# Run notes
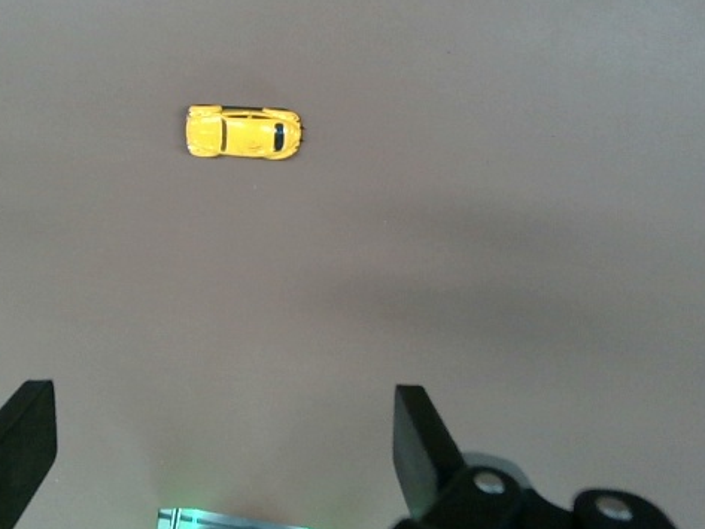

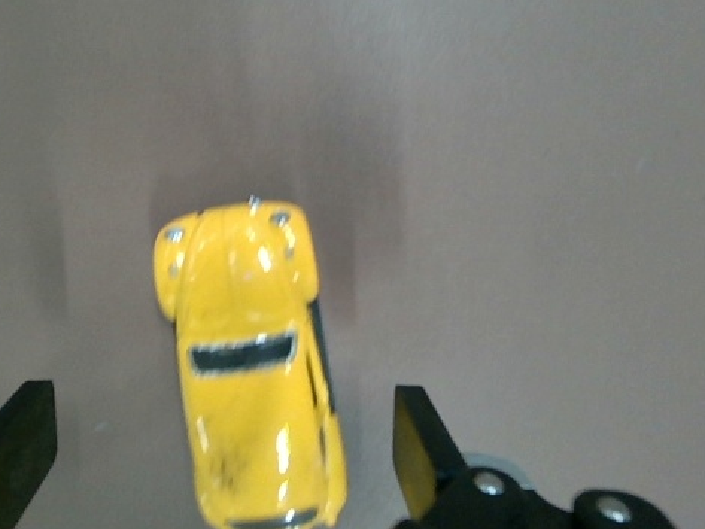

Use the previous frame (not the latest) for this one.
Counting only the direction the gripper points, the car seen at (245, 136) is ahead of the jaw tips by 14 inches.
